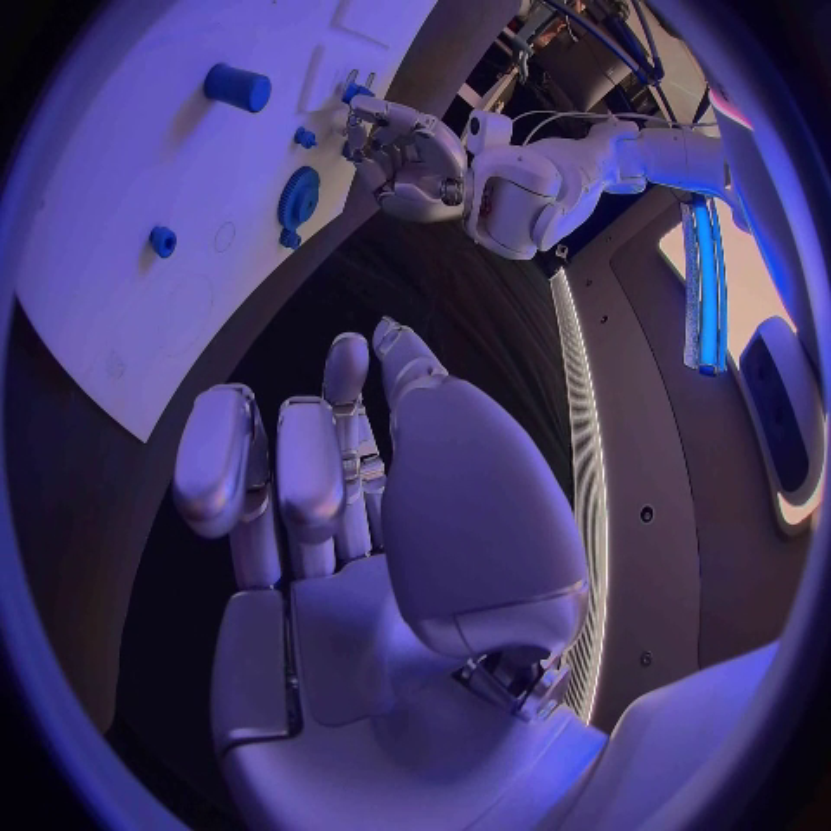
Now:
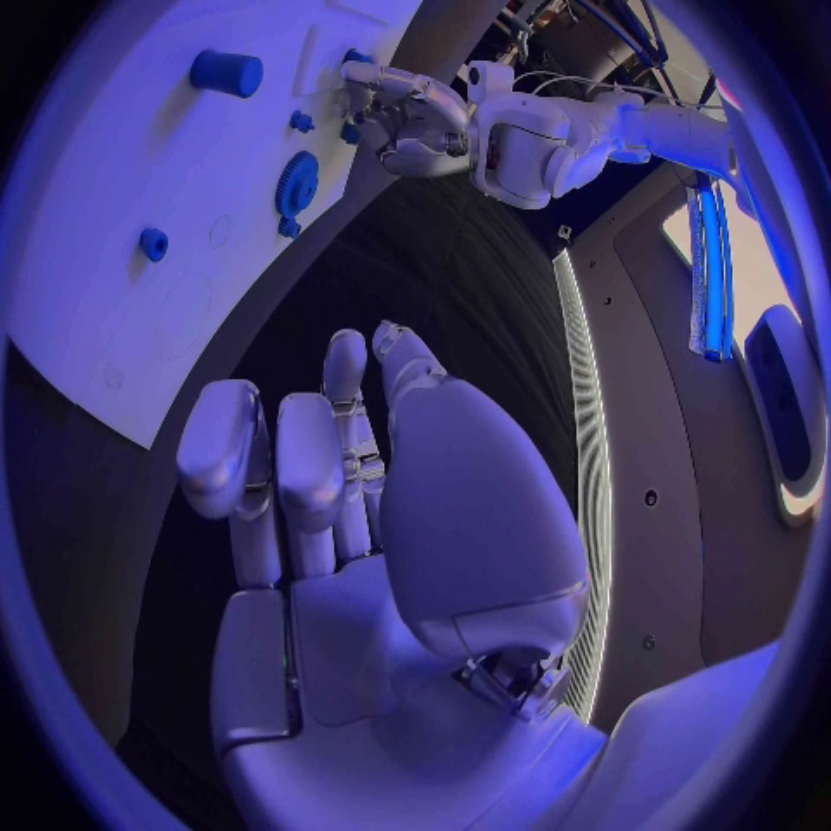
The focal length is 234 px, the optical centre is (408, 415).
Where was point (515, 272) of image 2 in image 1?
[512, 291]
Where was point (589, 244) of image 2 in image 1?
[586, 263]
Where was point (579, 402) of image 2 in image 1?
[575, 425]
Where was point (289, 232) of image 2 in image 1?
[290, 243]
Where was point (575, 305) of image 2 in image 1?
[572, 324]
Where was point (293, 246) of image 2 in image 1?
[293, 257]
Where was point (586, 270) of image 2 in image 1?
[582, 289]
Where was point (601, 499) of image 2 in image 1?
[598, 518]
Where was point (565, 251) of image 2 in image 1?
[561, 270]
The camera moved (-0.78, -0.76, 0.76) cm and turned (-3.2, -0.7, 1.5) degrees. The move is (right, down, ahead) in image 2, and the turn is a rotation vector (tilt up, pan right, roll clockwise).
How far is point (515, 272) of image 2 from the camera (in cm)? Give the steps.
In image 1: (512, 291)
Lens distortion: too large to triangulate
Depth by eye ~ 150.9 cm
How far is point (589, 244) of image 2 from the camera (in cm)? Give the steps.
In image 1: (586, 263)
Lens distortion: too large to triangulate
Depth by eye ~ 200.9 cm
